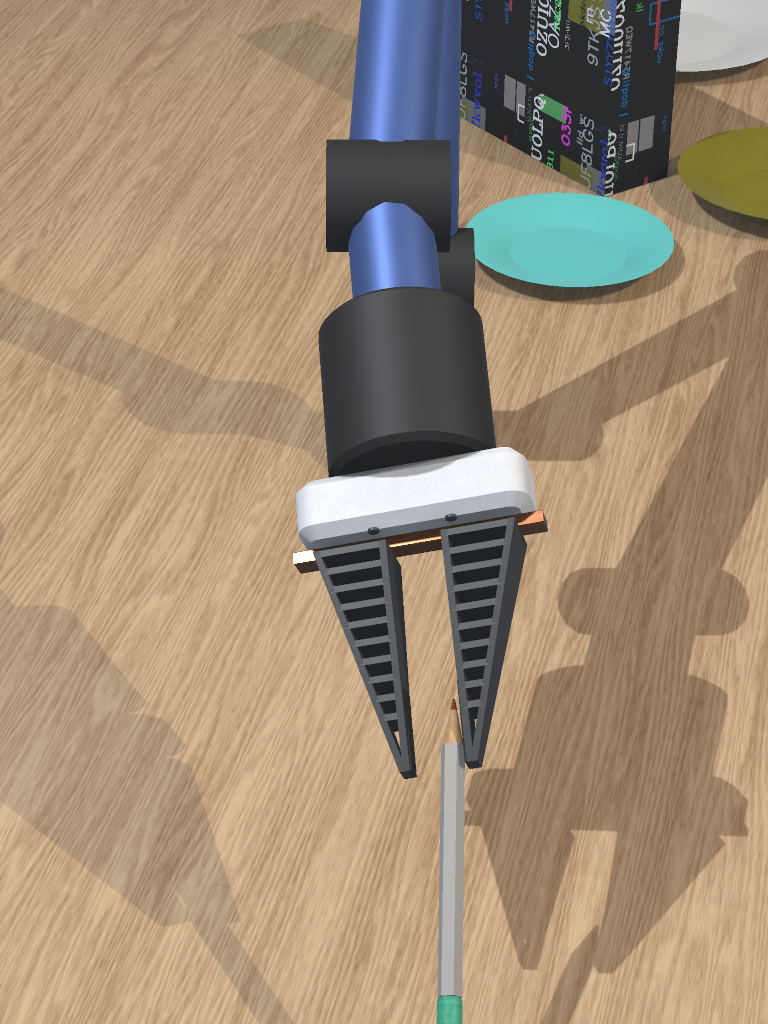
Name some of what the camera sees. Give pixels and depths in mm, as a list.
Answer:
- pencil (451, 874): 959 mm

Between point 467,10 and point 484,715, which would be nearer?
point 484,715

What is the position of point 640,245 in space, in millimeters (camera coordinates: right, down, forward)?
(172, -179, 1598)

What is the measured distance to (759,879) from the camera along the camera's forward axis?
1085 mm

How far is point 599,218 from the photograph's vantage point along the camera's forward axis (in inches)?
64.23

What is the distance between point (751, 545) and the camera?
4.309 ft

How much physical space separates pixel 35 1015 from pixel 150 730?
197 mm

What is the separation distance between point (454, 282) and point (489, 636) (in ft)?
1.123

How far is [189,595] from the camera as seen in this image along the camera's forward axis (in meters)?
1.269

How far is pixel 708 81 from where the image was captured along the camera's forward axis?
6.090 feet

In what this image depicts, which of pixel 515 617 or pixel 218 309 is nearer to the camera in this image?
pixel 515 617

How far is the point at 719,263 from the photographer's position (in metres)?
1.597

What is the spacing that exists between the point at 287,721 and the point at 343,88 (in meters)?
0.788

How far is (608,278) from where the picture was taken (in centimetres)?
155.2

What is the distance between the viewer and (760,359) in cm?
148.8

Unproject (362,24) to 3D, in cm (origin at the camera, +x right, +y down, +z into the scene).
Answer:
(-1.0, -23.3, 113.7)

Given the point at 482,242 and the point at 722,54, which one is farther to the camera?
the point at 722,54

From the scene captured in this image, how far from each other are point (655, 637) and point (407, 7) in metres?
0.349
